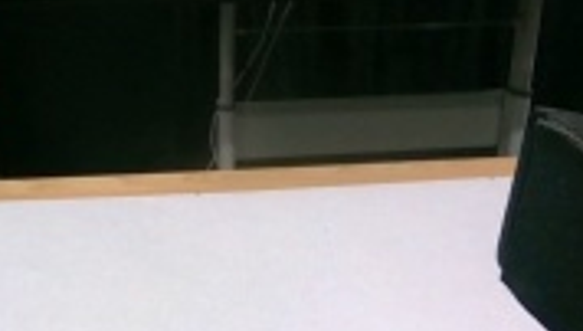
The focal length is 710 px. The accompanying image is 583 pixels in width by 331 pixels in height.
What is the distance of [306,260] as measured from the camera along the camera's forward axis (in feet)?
1.279

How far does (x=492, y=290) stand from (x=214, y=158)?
1.623 m

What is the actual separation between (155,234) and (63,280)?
0.240 feet

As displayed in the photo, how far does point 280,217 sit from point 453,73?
6.779 ft

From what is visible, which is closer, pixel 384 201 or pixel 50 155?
pixel 384 201

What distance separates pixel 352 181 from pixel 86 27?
158.6 cm

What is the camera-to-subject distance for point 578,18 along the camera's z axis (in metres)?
2.292

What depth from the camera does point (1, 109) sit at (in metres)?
2.045

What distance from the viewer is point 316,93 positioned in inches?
93.34

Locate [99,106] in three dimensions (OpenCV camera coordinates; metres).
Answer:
(-0.578, -0.179, 2.082)

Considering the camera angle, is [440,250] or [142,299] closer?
[142,299]

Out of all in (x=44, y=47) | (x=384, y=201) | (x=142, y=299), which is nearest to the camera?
(x=142, y=299)

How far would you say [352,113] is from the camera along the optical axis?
203.7cm

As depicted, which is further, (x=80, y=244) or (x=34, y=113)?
(x=34, y=113)

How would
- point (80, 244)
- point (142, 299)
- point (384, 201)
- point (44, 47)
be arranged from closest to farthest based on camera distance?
point (142, 299) → point (80, 244) → point (384, 201) → point (44, 47)

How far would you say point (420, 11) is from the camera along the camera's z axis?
2336mm

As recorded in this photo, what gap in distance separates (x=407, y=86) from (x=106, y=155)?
0.996 m

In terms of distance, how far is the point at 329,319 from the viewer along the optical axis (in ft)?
1.088

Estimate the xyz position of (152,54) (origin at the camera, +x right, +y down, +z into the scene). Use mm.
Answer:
(-408, -326, 2043)

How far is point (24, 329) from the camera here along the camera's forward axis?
0.301 metres

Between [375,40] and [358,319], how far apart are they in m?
2.080

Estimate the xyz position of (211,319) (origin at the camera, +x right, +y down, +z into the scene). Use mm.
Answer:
(-37, 70, 323)

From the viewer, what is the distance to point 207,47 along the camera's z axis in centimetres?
200.0
